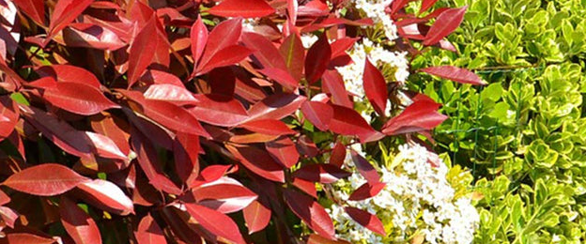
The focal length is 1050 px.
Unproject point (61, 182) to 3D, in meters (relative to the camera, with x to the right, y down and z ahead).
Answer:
(-0.40, 0.10, 1.77)

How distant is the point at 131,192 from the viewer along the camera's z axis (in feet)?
6.61

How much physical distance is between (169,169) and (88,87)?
41 cm

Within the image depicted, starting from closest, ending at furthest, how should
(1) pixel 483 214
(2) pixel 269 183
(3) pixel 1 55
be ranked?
(3) pixel 1 55 → (2) pixel 269 183 → (1) pixel 483 214

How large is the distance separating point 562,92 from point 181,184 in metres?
1.83

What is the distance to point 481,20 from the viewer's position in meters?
3.60

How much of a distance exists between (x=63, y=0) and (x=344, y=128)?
0.70m

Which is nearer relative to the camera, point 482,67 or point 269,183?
point 269,183

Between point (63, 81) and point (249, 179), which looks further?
point (249, 179)

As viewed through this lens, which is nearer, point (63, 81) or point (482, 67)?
point (63, 81)

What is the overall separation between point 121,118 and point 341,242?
0.70 meters

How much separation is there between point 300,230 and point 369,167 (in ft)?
0.92

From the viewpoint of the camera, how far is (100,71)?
202cm

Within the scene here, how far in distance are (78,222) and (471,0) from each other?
6.93 feet

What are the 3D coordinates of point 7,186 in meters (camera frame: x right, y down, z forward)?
(-0.51, 0.12, 1.86)

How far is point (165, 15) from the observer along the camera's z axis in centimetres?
229

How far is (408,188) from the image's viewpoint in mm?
2787

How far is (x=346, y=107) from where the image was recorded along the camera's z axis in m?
2.28

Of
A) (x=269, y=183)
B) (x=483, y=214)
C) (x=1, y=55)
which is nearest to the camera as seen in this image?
(x=1, y=55)

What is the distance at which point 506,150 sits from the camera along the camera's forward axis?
3515 millimetres

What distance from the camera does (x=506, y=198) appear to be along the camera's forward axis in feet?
11.1

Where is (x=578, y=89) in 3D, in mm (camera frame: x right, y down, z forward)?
(953, -107, 3599)

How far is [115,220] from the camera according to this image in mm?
2087
